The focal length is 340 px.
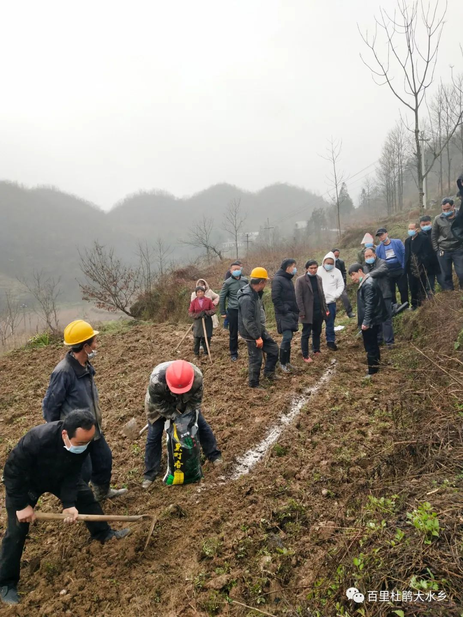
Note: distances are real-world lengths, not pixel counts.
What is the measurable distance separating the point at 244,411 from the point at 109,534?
7.67ft

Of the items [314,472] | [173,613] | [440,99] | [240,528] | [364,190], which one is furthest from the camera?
[364,190]

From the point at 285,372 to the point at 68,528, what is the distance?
148 inches

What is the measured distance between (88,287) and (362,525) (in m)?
14.7

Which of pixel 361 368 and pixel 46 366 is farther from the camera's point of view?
pixel 46 366

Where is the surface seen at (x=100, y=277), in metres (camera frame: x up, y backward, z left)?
(1.35, -14.82, 5.73)

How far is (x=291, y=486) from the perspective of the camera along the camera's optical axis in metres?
3.19

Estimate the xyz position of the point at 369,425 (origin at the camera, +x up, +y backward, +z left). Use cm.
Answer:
(-136, -396, -161)

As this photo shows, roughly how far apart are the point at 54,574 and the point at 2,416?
4.75 metres

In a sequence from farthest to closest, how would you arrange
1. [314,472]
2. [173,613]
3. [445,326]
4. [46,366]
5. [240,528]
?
1. [46,366]
2. [445,326]
3. [314,472]
4. [240,528]
5. [173,613]

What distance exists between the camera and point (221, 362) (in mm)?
7156

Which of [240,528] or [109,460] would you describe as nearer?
[240,528]

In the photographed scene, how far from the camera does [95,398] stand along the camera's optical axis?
11.0 ft

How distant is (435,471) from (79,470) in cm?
271

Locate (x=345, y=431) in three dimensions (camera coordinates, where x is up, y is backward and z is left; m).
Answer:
(-1.43, -3.97, -1.33)

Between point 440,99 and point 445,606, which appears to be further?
point 440,99

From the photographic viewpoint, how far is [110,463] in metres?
3.37

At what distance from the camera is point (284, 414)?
462 centimetres

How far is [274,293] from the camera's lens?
5.59 metres

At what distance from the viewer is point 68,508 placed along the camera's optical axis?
8.36 ft

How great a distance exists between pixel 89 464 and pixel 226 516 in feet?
4.34

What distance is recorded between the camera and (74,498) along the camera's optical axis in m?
2.61

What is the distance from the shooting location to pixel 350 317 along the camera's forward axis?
8.89 m
